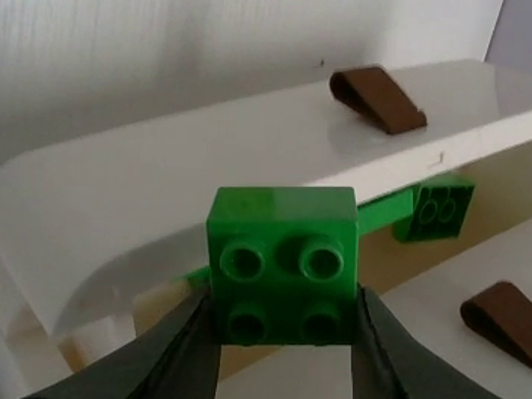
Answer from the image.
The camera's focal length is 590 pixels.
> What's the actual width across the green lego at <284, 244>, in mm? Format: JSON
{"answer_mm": 33}
